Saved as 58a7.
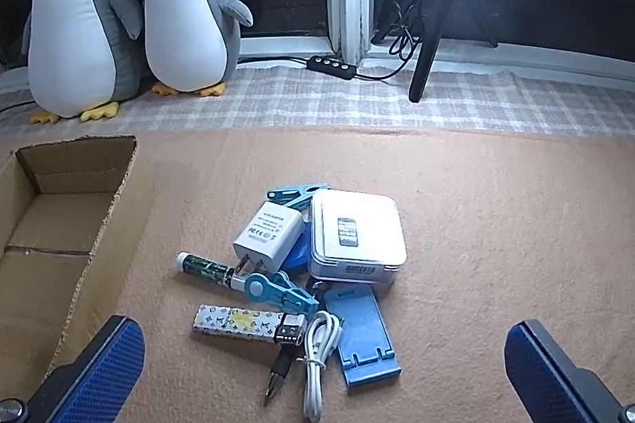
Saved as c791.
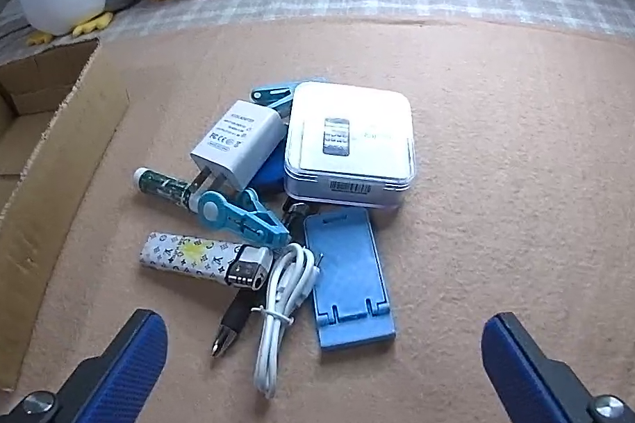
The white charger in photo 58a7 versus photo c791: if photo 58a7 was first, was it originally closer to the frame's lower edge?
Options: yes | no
yes
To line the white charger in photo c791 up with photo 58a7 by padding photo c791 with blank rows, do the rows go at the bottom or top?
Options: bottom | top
top
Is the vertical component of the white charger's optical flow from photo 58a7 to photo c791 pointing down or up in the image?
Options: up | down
up
